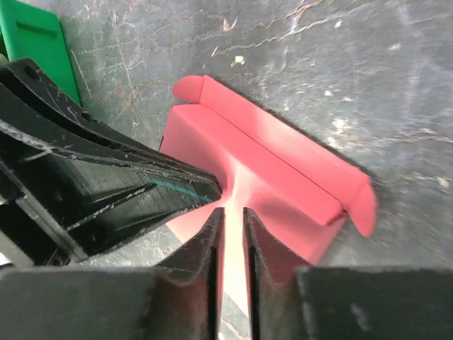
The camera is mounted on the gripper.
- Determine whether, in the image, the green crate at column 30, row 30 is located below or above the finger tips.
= above
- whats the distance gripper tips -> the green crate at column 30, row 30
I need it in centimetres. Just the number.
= 32.3
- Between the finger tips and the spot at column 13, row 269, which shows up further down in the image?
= the spot at column 13, row 269
